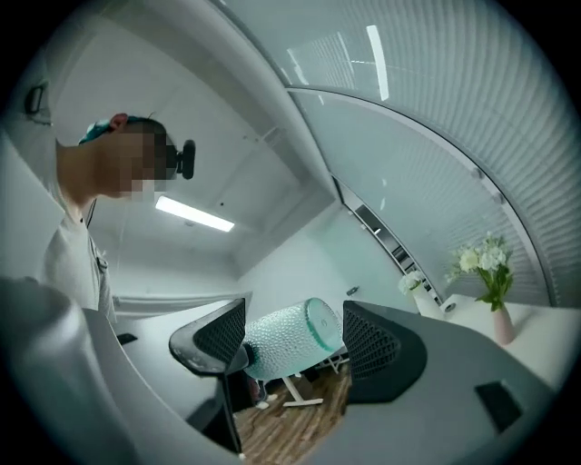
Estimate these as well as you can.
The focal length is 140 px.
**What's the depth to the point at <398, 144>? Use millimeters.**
433 mm or so.

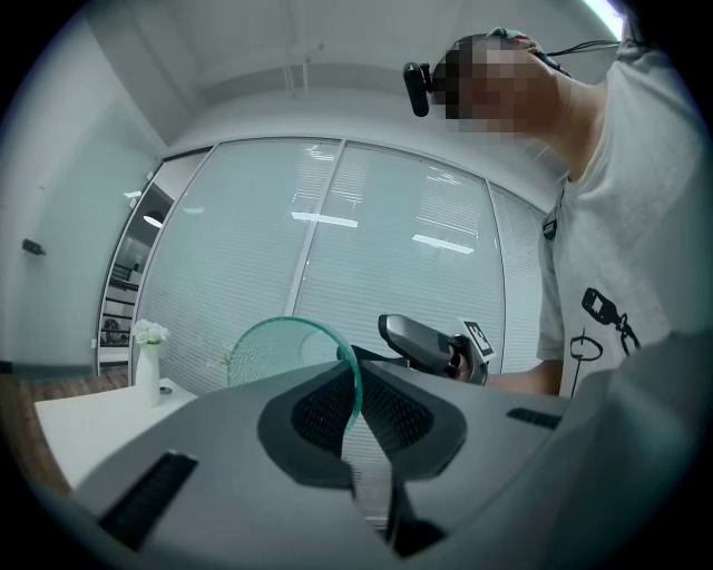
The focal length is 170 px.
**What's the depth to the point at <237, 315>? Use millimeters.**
661 mm or so.

